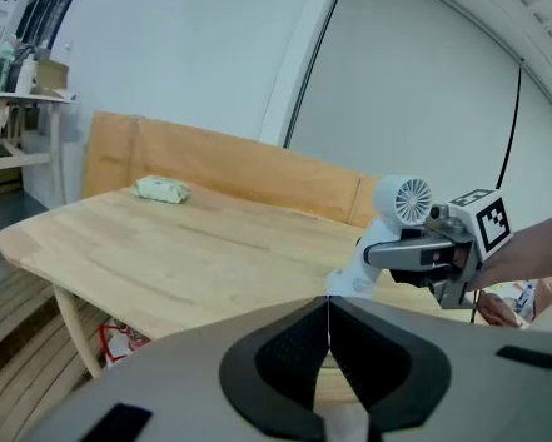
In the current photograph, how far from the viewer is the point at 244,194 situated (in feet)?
3.00

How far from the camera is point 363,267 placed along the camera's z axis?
204mm

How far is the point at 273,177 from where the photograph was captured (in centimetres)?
87.5

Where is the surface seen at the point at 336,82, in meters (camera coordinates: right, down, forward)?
(0.325, -0.846, 0.930)

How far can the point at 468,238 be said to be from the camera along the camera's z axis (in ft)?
0.45

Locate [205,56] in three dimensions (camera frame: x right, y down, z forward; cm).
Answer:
(-40.9, -81.7, 78.3)

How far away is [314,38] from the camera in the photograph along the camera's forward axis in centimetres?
80.9

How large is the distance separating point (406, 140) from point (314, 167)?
709 millimetres

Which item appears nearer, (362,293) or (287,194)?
(362,293)

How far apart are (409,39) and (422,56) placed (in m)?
0.15

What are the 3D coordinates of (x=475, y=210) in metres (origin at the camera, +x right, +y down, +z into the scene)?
(0.209, -0.006, 0.132)

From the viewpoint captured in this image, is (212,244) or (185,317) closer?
(185,317)

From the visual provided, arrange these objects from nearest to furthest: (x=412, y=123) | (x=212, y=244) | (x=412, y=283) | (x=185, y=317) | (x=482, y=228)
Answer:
1. (x=482, y=228)
2. (x=412, y=283)
3. (x=185, y=317)
4. (x=212, y=244)
5. (x=412, y=123)

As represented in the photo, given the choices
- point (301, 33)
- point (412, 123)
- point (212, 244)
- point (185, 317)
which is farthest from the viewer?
point (412, 123)

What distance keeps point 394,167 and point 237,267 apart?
1.13m

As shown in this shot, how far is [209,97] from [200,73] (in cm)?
14.8

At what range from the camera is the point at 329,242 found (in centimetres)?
63.5

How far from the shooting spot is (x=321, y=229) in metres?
0.74

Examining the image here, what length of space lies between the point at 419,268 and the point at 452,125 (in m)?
1.45

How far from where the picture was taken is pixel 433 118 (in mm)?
870

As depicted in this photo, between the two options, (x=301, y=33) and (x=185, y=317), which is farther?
(x=301, y=33)

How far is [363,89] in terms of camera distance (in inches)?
35.87

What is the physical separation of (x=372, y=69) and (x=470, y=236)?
125.8cm
